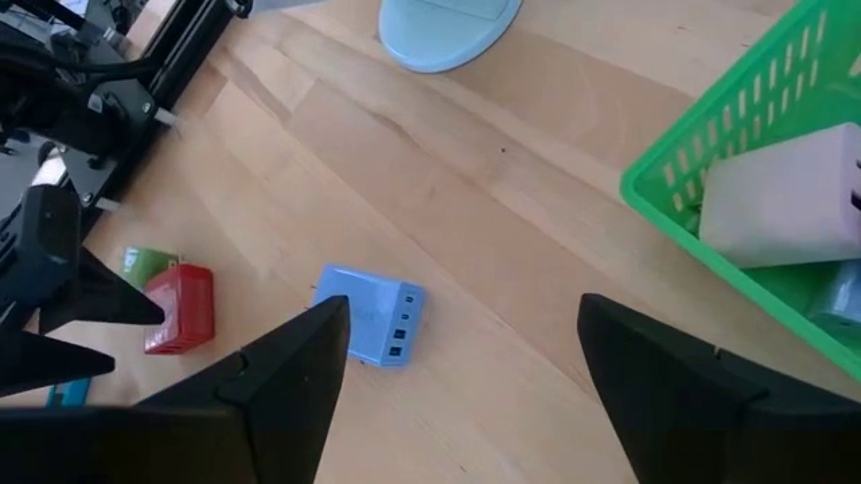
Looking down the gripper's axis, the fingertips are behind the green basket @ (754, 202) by 50 mm.
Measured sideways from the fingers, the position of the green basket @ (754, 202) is 103 mm to the right.
